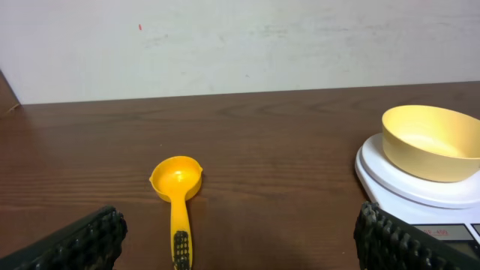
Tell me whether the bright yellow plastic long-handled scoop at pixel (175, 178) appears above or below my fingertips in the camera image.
above
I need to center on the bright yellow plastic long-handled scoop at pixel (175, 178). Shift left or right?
left
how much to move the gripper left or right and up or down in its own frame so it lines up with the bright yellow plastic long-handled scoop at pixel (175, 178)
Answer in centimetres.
left: 9.0cm, down: 12.8cm
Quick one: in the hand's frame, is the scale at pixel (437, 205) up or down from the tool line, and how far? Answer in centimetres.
down: 10.9cm
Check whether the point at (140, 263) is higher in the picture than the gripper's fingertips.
no
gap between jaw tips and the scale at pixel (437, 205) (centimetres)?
26.9cm
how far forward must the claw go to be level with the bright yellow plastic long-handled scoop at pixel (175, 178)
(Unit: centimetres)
20.3cm
